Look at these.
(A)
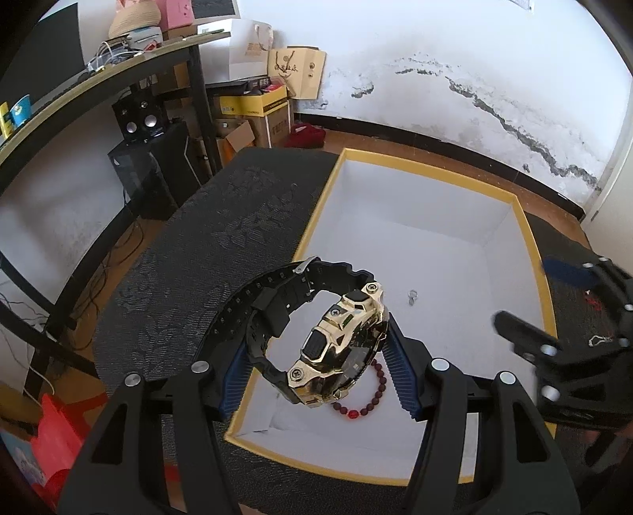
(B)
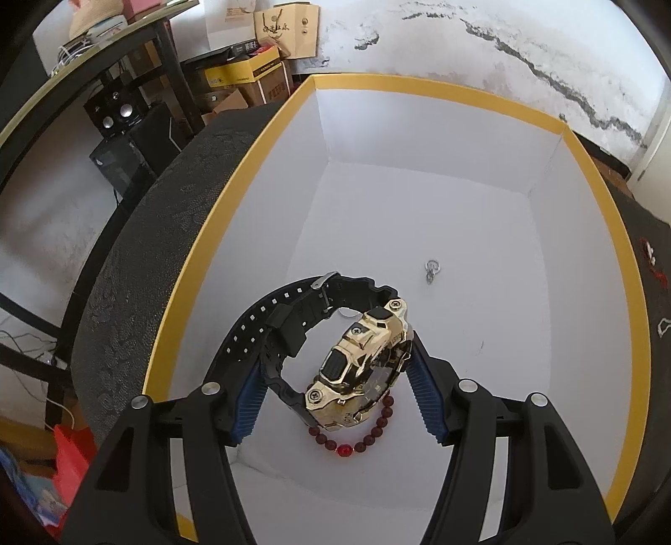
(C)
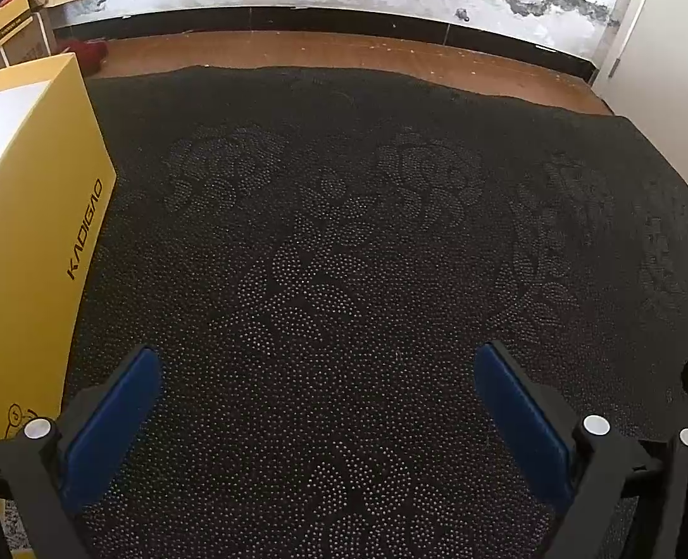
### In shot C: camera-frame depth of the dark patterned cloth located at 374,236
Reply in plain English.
The depth at the dark patterned cloth located at 374,236 is 10.0 in.

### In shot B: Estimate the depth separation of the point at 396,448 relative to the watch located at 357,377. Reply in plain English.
The distance from the camera to the point at 396,448 exceeds that to the watch located at 357,377 by 2.5 in.

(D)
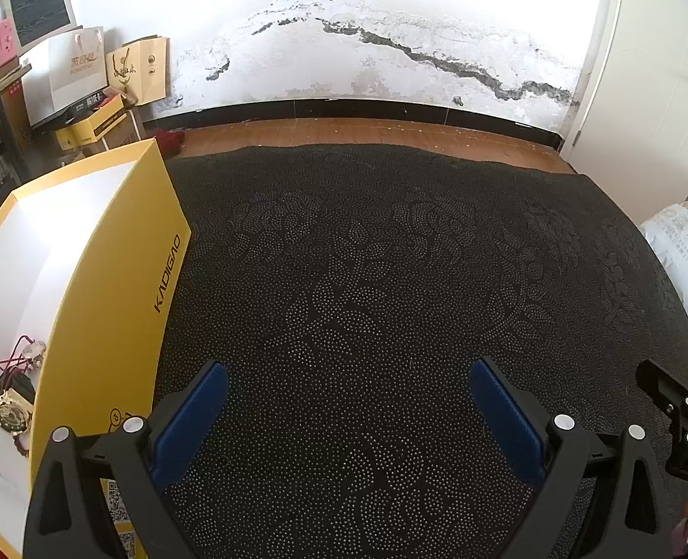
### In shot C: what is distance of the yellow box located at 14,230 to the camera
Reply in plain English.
In camera coordinates, the yellow box located at 14,230 has a depth of 5.0 in.

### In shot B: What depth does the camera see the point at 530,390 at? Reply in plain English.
The depth at the point at 530,390 is 5.6 in.

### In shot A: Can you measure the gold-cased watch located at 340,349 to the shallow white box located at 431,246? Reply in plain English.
The 3D distance between the gold-cased watch located at 340,349 and the shallow white box located at 431,246 comes to 11.4 in.

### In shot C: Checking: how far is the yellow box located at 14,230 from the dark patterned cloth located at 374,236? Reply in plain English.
The Euclidean distance from the yellow box located at 14,230 to the dark patterned cloth located at 374,236 measures 8.3 in.

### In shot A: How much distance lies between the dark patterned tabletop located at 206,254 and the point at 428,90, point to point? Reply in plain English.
The point at 428,90 lies at a distance from the dark patterned tabletop located at 206,254 of about 59.0 in.

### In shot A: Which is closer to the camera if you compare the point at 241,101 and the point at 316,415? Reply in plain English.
Of the point at 241,101 and the point at 316,415, the camera is closer to the point at 316,415.

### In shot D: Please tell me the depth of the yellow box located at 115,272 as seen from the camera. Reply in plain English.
The camera is separated from the yellow box located at 115,272 by 5.7 in.

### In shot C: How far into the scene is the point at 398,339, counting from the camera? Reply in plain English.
The point at 398,339 appears at a camera distance of 8.7 in.

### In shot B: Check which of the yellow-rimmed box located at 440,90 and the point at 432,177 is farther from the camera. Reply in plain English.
Comparing the yellow-rimmed box located at 440,90 with the point at 432,177, the object at greater depth is the point at 432,177.

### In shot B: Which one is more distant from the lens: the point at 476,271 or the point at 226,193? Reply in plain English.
Of the two, the point at 476,271 and the point at 226,193, the farther is the point at 476,271.

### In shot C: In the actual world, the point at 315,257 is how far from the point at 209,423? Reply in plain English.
In the real scene, the point at 315,257 and the point at 209,423 are separated by 4.7 in, point to point.

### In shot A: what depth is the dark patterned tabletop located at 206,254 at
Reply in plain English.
The estimated depth of the dark patterned tabletop located at 206,254 from the camera is 12.3 in.

